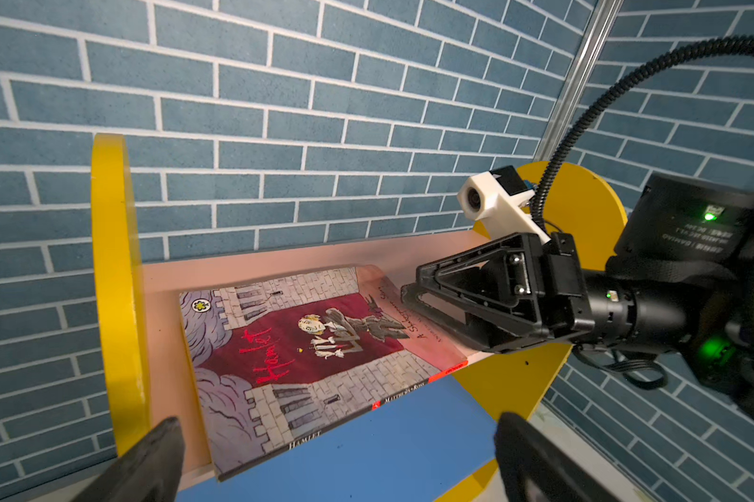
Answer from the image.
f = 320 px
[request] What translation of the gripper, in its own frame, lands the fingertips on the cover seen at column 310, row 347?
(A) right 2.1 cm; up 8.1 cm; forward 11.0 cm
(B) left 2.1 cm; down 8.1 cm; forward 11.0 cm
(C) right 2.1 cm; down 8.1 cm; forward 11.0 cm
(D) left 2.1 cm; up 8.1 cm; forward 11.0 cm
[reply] (B)
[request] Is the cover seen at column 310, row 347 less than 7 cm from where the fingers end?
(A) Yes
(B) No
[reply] (B)
